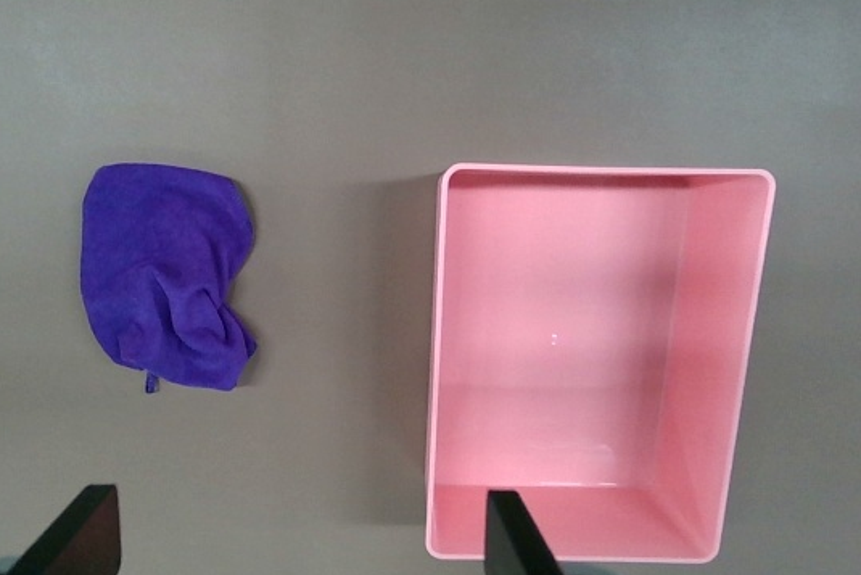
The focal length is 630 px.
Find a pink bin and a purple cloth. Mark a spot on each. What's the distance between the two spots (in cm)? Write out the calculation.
Pink bin: pixel (597, 287), depth ≈ 56.3 cm
Purple cloth: pixel (164, 227), depth ≈ 54.5 cm
Gap in the image plane ≈ 39.0 cm
Depth gap = 56.3 - 54.5 = 1.8 cm
Distance = sqrt(gap in the image plane^2 + depth gap^2) = sqrt(39.0^2 + 1.8^2) = 39.0 cm
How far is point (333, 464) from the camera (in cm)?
60.6
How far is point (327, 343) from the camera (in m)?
0.581
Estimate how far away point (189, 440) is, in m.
0.604
